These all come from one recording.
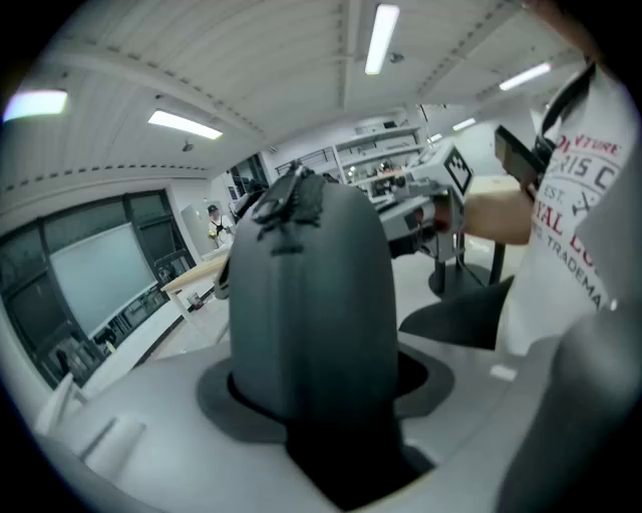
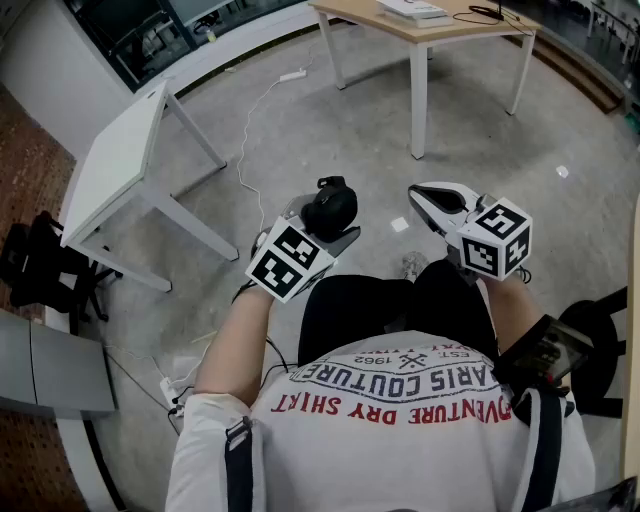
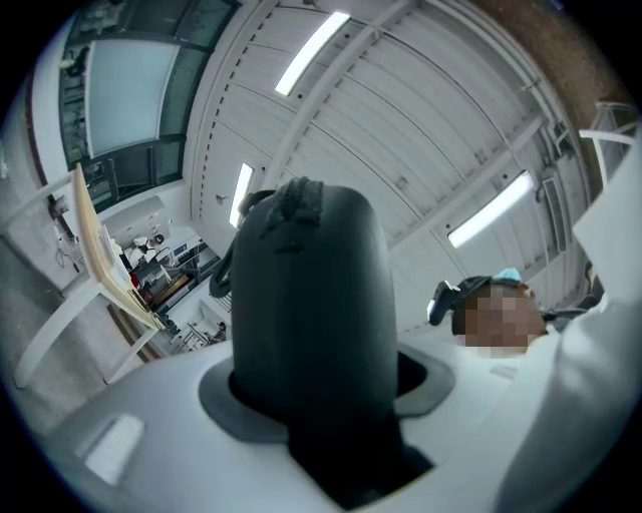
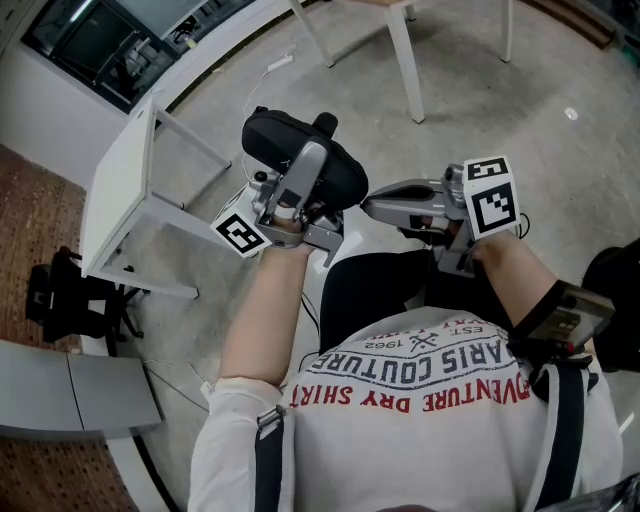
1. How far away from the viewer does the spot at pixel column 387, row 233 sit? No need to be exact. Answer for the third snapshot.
Roughly 6 feet.
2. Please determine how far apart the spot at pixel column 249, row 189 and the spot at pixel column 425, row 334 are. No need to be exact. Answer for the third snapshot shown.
Looks like 14 feet.
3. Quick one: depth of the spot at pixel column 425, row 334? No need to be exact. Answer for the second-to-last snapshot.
8 feet.
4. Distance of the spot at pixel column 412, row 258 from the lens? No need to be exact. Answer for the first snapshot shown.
I'd estimate 5 feet.
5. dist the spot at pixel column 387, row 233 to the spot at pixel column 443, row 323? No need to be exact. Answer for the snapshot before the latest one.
My estimate is 7 feet.
